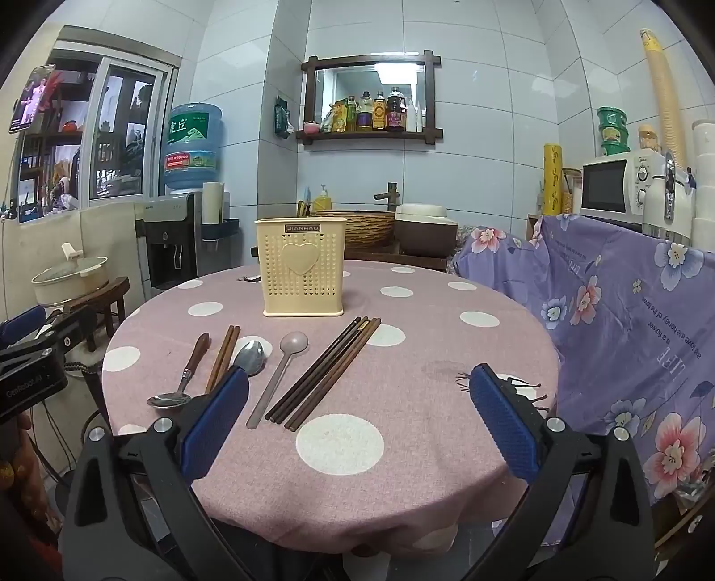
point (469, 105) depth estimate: 112.4 cm
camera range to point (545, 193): 102.0 cm
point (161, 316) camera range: 40.3 cm
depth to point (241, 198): 111.2 cm
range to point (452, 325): 41.6 cm
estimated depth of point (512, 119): 108.9 cm
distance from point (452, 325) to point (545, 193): 107.4 cm
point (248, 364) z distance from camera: 28.0 cm
